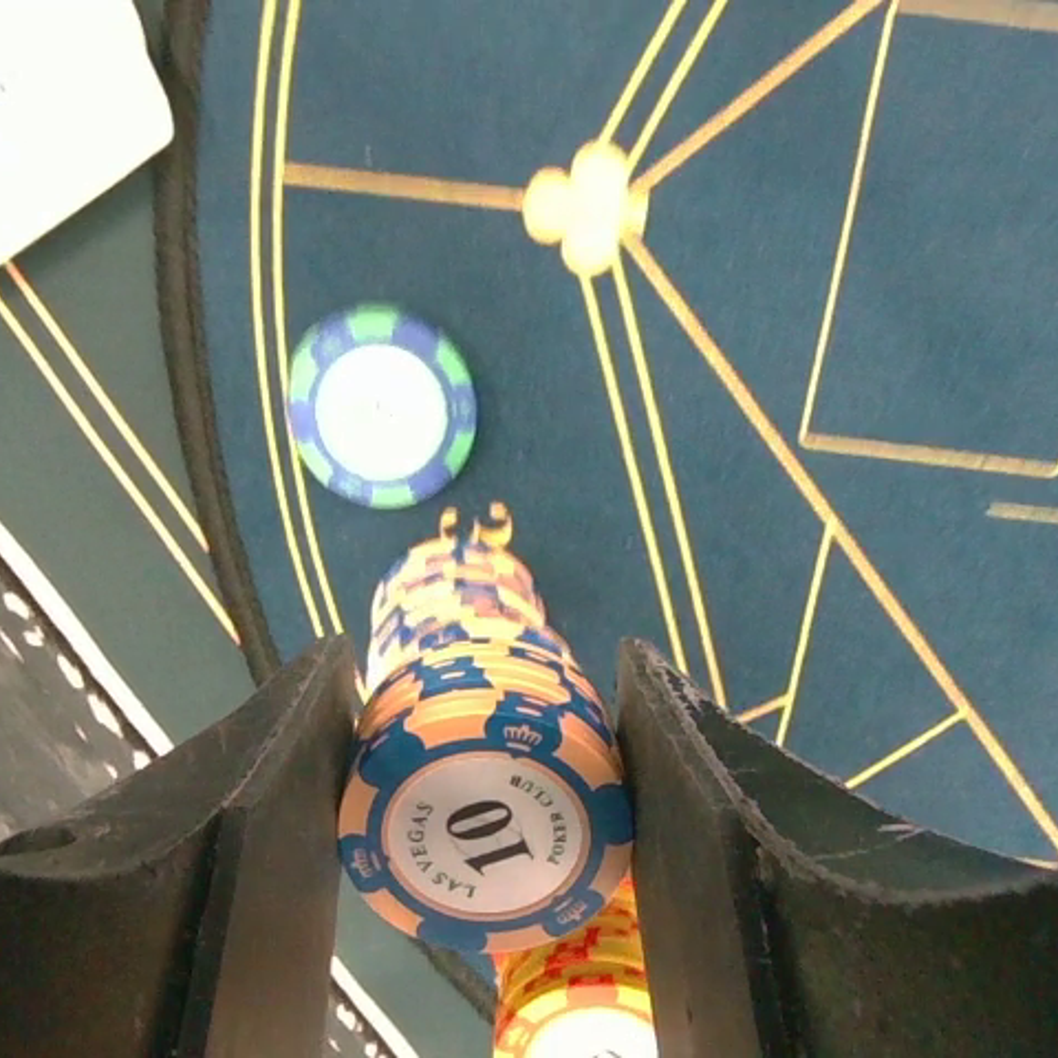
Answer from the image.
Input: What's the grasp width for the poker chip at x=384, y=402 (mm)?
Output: Best guess: 40 mm.
